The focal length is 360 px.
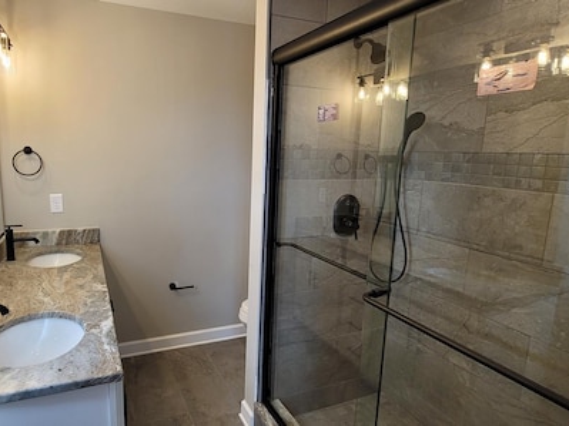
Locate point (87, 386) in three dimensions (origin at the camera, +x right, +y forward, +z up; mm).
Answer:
(-601, 1000, -531)

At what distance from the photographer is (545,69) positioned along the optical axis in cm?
158

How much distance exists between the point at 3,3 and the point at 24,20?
137 mm

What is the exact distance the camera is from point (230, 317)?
9.74ft

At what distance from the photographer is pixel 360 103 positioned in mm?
2058

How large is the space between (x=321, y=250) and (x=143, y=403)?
145 centimetres

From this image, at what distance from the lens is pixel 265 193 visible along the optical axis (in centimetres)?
182

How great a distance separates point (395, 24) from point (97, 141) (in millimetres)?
1888

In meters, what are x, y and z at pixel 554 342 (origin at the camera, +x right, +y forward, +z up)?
(1.03, 1.60, -0.51)

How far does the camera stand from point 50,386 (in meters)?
0.94

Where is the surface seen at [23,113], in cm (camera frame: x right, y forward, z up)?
(-165, 202, 63)

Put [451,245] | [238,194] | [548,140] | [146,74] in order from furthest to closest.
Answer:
1. [238,194]
2. [146,74]
3. [451,245]
4. [548,140]

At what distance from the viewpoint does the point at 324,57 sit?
5.87 ft

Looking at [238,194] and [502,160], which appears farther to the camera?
[238,194]

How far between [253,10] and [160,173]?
51.3 inches

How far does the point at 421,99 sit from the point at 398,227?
67 centimetres

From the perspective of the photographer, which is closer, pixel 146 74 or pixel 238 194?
pixel 146 74

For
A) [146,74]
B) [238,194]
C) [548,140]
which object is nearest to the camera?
[548,140]

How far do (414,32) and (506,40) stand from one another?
1.19ft

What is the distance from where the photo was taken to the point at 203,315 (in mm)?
2849

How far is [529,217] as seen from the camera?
166cm

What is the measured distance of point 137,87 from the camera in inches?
92.3
